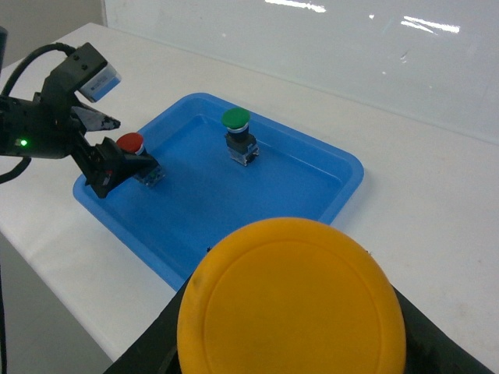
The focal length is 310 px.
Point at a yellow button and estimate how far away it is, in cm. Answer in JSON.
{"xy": [291, 299], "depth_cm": 6.2}
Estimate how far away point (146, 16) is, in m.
0.750
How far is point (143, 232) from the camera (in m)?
0.397
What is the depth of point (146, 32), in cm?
76.3
